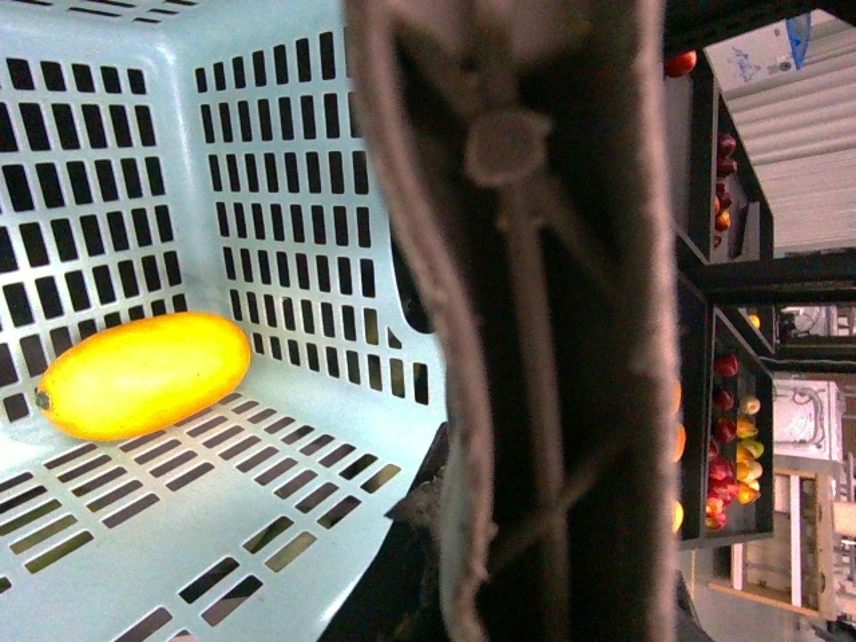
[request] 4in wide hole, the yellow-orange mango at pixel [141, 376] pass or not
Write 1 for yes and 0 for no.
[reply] 1
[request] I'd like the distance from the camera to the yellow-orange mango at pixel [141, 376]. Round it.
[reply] 0.27m
